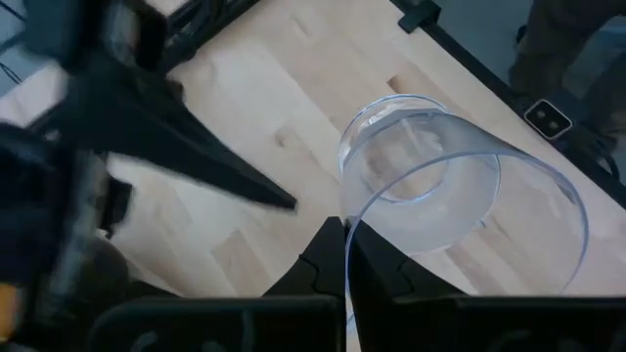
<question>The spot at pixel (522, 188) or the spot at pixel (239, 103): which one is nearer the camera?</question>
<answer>The spot at pixel (522, 188)</answer>
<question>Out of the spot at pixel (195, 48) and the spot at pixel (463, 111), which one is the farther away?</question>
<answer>The spot at pixel (195, 48)</answer>
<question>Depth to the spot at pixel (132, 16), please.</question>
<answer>11.9 cm</answer>
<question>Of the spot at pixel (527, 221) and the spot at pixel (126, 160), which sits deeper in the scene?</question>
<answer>The spot at pixel (126, 160)</answer>
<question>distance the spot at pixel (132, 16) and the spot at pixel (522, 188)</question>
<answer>41.1 cm</answer>
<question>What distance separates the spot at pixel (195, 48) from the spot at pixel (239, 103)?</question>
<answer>13.2 cm</answer>
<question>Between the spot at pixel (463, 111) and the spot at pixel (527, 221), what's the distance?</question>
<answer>15.4 cm</answer>
